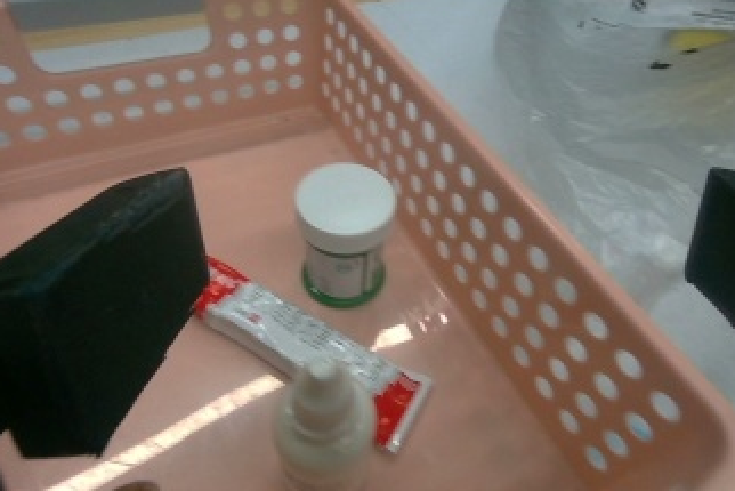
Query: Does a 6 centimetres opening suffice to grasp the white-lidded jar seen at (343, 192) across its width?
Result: yes
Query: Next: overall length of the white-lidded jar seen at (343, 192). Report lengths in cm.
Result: 6.5
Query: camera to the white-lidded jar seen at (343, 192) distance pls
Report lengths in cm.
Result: 20.1
